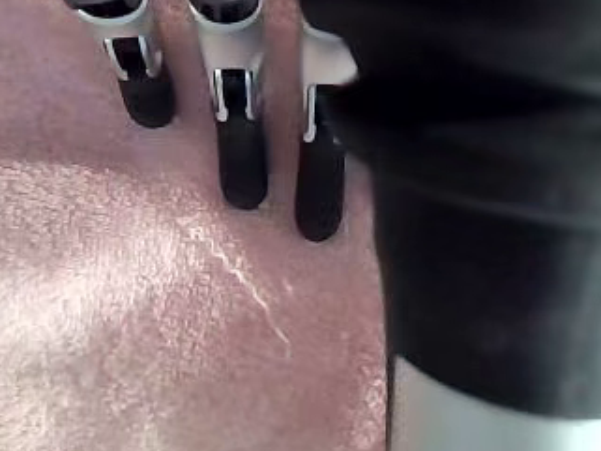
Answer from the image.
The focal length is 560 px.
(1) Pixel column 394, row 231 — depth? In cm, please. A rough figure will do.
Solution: 6 cm
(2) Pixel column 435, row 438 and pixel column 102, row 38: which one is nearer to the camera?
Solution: pixel column 435, row 438
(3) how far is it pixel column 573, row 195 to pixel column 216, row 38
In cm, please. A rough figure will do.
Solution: 9 cm
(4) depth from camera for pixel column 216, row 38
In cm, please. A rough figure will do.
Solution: 12 cm
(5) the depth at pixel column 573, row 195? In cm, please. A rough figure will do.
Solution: 5 cm
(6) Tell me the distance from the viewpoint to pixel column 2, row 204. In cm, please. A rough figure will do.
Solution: 19 cm
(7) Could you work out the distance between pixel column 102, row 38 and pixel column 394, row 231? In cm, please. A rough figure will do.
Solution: 10 cm
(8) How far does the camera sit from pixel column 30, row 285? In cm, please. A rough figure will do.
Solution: 19 cm
